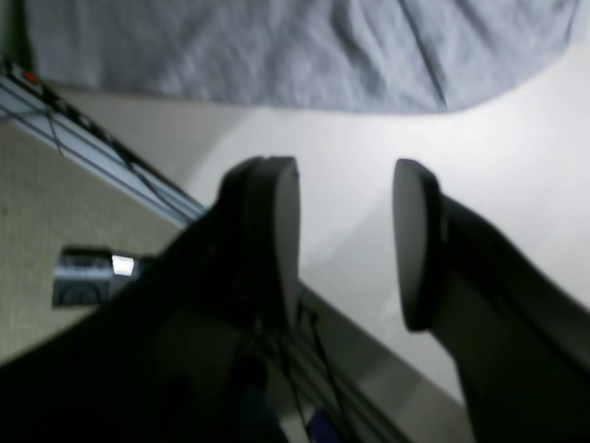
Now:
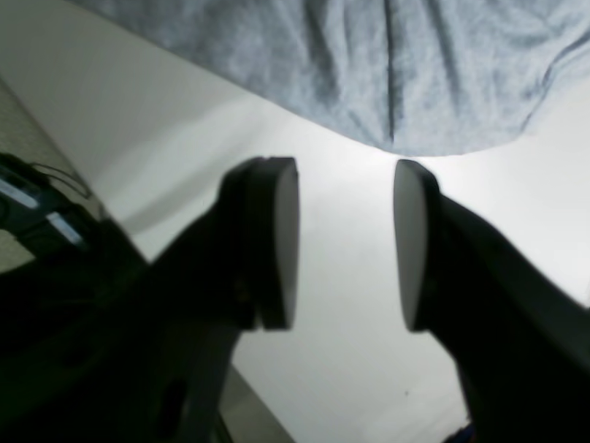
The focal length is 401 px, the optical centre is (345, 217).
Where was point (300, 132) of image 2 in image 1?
[368, 127]
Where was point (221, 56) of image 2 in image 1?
[288, 93]
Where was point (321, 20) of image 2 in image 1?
[349, 29]
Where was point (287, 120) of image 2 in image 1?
[354, 122]
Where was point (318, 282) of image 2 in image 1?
hidden
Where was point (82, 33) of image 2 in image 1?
[193, 117]
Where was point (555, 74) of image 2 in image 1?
out of view
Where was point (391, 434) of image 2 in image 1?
hidden
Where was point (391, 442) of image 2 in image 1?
hidden
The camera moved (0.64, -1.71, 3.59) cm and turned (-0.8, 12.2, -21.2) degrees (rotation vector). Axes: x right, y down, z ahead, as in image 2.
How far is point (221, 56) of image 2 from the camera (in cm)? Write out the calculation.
Match in image 1: (288, 93)
Lens distortion: small
Without the rotation = (288, 93) rotated by (0.8, -12.2, 21.2) degrees = (252, 53)
Shift in x = 252 - 221 = 31 px
Pixels from centre = 252 - 345 = -93 px
Depth = (focal length * move right - pixels from centre * move ahead) / shift = (401 * 0.64 - (-93) * 3.59) / 31 = (256.64 - (-333.87)) / 31 = 590.51 / 31 = 19.0 cm
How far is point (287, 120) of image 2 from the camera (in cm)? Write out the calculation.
Match in image 1: (354, 122)
Lens distortion: small
Without the rotation = (354, 122) rotated by (0.8, -12.2, 21.2) degrees = (305, 109)
Shift in x = 305 - 287 = 18 px
Pixels from centre = 305 - 345 = -40 px
Depth = (focal length * move right - pixels from centre * move ahead) / shift = (401 * 0.64 - (-40) * 3.59) / 18 = (256.64 - (-143.6)) / 18 = 400.24 / 18 = 22.2 cm
